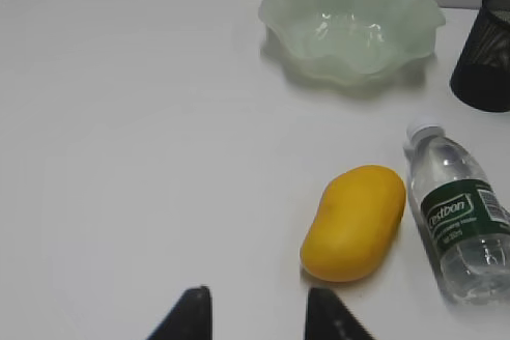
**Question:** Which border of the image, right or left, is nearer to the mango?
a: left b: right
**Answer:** b

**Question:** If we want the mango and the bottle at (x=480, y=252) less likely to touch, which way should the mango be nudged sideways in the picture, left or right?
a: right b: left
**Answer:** b

